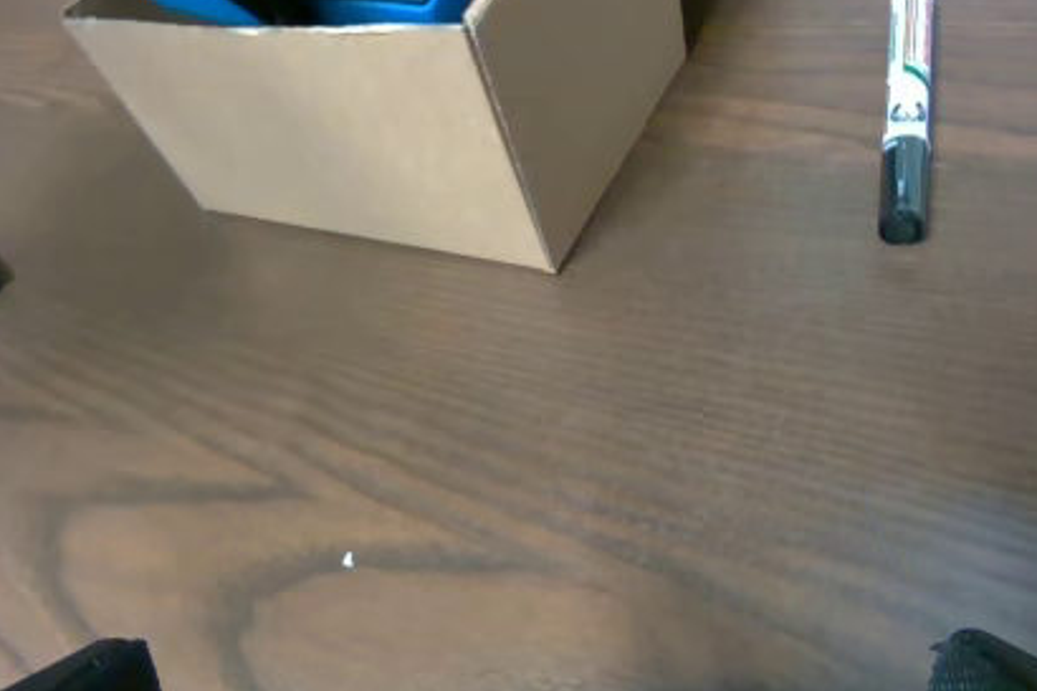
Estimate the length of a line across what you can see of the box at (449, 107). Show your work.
Actual span ~ 21.3 cm
Endpoints: (127, 107), (653, 107)
Apparent span = 653 - 127 = 526 px
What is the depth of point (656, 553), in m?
0.225
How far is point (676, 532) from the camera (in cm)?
22.7
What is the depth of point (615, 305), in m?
0.283
